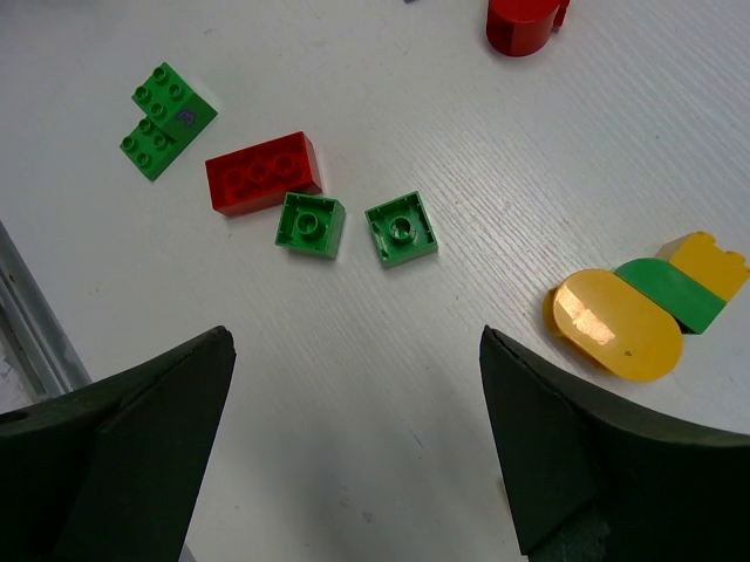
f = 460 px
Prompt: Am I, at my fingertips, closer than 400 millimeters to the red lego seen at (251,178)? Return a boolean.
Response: True

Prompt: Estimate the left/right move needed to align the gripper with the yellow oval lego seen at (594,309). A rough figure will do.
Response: Measured sideways from the fingers, the position of the yellow oval lego seen at (594,309) is 112 millimeters right.

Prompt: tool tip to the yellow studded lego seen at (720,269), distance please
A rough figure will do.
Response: The straight-line distance between the gripper tips and the yellow studded lego seen at (720,269) is 183 millimeters.

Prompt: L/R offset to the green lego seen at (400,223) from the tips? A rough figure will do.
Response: The sideways correction needed to align the end effector with the green lego seen at (400,223) is 20 millimeters right.

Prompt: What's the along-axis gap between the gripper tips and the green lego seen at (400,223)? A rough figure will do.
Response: The remaining forward travel before the fingers are even with the green lego seen at (400,223) is 114 millimeters.

